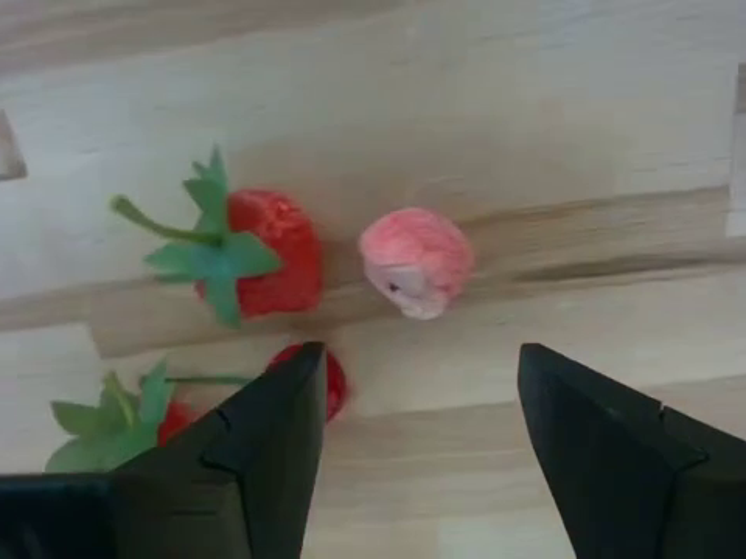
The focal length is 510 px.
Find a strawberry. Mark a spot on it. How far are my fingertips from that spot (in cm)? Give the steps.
Where the fingertips would meet: pixel (436, 366), depth: about 10.9 cm
Strawberry: pixel (246, 256), depth: about 11.2 cm
Ahead = object depth - fingertip depth = 11.2 - 10.9 = 0.3 cm
Right of the fingertips: about -4.2 cm
Down from the fingertips: about -2.4 cm
Total distance = sqrt(ahead^2 + right^2 + down^2) = sqrt(0.3^2 + (-4.2)^2 + (-2.4)^2) = 4.8 cm
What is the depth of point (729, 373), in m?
0.148
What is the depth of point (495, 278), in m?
0.141
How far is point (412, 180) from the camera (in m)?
0.132
